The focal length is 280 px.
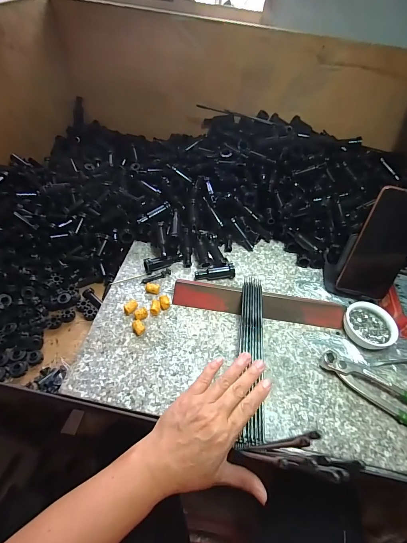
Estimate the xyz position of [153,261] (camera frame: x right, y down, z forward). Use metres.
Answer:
(-0.083, -0.016, 0.465)

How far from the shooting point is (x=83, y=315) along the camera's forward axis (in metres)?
0.434

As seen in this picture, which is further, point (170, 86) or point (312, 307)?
point (170, 86)

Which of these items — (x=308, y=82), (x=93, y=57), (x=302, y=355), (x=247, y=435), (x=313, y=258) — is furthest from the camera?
(x=93, y=57)

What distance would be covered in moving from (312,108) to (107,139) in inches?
18.55

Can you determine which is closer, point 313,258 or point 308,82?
point 313,258

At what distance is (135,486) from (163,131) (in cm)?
71.7

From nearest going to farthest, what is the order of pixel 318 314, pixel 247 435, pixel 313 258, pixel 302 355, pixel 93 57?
pixel 247 435
pixel 302 355
pixel 318 314
pixel 313 258
pixel 93 57

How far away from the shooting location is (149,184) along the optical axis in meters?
0.533

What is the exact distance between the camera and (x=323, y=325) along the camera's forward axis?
1.470ft

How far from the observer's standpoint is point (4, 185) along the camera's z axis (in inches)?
18.15

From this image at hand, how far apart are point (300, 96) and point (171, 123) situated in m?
0.302

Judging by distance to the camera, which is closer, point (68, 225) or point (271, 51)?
point (68, 225)

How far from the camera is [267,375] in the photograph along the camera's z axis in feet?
1.251

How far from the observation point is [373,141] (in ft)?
2.055

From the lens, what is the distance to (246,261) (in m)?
0.517

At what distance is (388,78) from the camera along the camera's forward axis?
21.65 inches

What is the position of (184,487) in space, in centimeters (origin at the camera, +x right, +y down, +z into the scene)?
(-1.9, 21.6, 28.3)

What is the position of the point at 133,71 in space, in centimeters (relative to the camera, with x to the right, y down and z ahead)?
(-16.2, -46.0, 65.2)

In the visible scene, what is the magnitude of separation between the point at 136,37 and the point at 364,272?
29.98 inches

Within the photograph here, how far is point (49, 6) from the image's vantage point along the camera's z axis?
556mm

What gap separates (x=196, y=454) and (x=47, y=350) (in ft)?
0.824

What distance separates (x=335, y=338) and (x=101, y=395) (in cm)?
33.7
